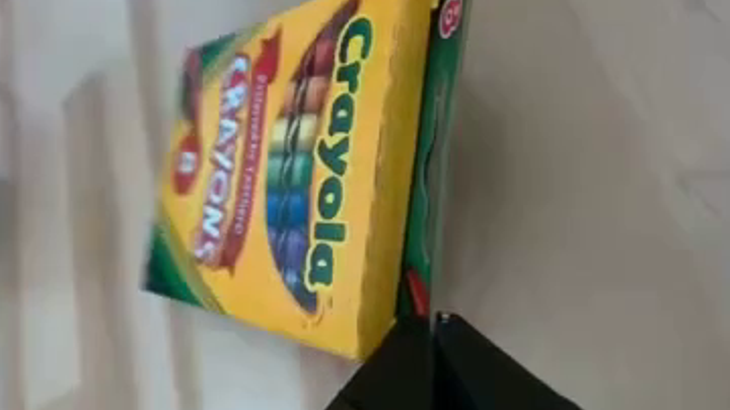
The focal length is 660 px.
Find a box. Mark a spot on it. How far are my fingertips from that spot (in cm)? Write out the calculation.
Where the fingertips would meet: pixel (428, 342), depth ~ 10.9 cm
Box: pixel (276, 238), depth ~ 13.0 cm
Ahead = object depth - fingertip depth = 13.0 - 10.9 = 2.1 cm
Right of the fingertips ~ -2.8 cm
Down from the fingertips ~ -1.7 cm
Total distance = sqrt(ahead**2 + right**2 + down**2) = sqrt(2.1**2 + (-2.8)**2 + (-1.7)**2) = 3.9 cm
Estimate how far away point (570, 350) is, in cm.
12.2
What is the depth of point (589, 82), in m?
0.13
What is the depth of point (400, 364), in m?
0.08
